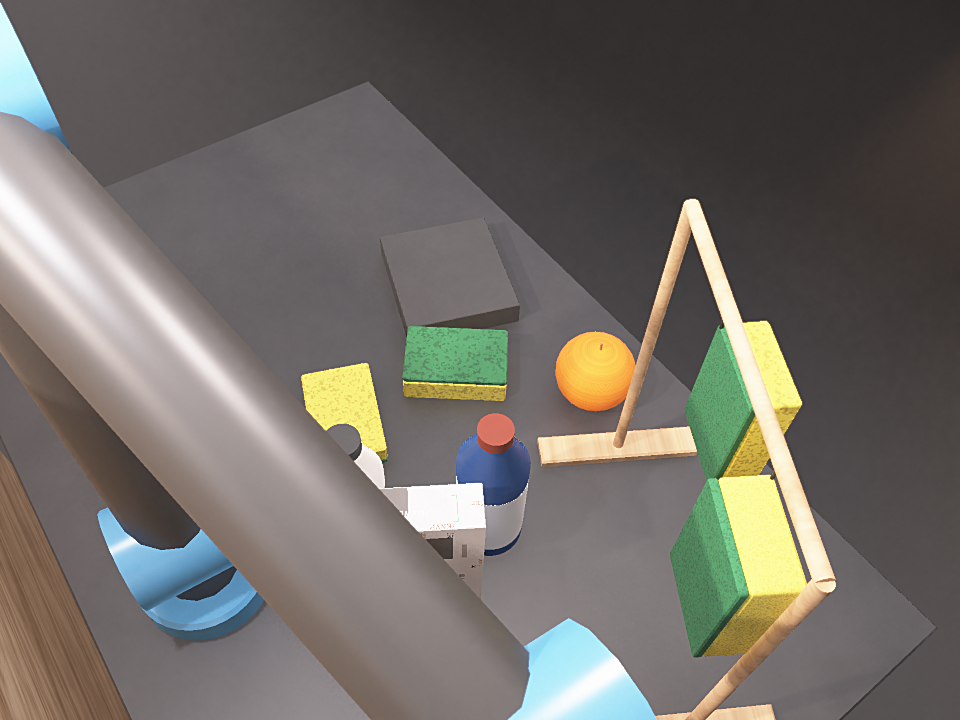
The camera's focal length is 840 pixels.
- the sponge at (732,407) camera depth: 53.8 centimeters
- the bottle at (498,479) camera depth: 68.7 centimeters
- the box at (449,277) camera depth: 95.7 centimeters
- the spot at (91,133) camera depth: 229.2 centimeters
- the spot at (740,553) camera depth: 45.8 centimeters
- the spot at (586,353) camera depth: 84.3 centimeters
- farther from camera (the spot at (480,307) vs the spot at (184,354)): The spot at (480,307)
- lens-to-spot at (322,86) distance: 243.8 centimeters
